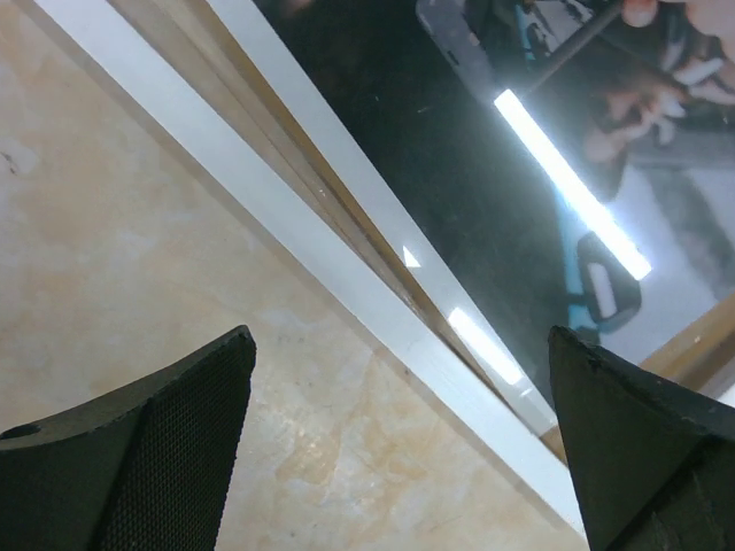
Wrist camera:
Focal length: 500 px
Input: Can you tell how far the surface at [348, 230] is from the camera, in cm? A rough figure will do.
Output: Approximately 24 cm
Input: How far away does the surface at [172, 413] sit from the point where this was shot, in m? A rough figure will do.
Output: Approximately 0.10 m
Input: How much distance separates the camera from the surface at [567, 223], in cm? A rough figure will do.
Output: Approximately 24 cm
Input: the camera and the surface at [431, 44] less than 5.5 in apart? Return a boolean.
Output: False
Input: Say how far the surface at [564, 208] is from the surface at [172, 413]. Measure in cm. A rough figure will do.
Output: Approximately 21 cm
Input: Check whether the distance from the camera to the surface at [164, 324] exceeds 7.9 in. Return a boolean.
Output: True
